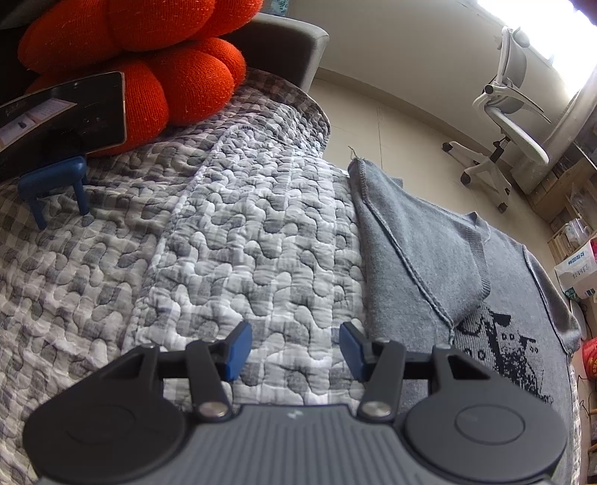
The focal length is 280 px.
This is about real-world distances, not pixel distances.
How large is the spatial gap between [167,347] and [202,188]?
0.497ft

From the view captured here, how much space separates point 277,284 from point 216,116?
29.3 centimetres

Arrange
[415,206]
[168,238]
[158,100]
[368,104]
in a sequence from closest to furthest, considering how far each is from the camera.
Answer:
1. [168,238]
2. [158,100]
3. [415,206]
4. [368,104]

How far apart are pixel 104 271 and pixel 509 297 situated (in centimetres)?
44.6

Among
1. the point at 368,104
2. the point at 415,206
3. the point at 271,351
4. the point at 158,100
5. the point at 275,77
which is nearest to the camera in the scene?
the point at 271,351

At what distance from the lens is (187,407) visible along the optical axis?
0.148 meters

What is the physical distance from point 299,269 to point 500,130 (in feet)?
5.268

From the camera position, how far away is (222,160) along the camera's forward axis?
28.7 centimetres

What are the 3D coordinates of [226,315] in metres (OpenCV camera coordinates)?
(-0.047, 0.037, 0.189)

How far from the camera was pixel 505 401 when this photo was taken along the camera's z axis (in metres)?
0.049

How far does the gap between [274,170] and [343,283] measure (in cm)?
15.5

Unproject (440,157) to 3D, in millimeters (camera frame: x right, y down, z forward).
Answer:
(894, -641, 1447)

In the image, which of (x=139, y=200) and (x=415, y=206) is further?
(x=415, y=206)

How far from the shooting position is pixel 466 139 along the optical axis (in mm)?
1728

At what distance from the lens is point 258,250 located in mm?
225

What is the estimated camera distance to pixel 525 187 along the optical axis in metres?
1.593

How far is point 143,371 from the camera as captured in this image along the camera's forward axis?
70 mm

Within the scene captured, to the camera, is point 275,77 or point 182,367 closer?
point 182,367

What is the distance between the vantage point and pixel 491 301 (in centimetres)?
26.5

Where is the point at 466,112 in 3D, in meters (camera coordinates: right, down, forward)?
(1.299, -1.131, 1.575)

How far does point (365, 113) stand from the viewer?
1496 mm

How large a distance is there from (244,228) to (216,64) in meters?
0.242

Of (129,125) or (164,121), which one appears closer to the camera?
(129,125)
